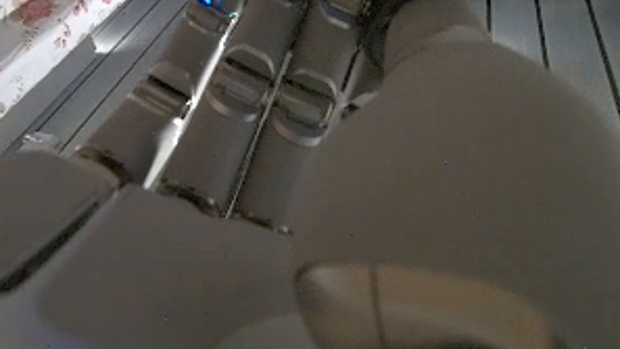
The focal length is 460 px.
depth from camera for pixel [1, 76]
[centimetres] approximately 74.2 centimetres
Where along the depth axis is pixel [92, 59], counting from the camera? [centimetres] approximately 170.7 centimetres
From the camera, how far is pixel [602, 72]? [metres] approximately 1.667 metres
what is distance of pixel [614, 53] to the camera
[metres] approximately 1.727 metres
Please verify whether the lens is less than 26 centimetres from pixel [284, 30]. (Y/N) Y
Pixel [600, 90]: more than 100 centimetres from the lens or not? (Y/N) Y
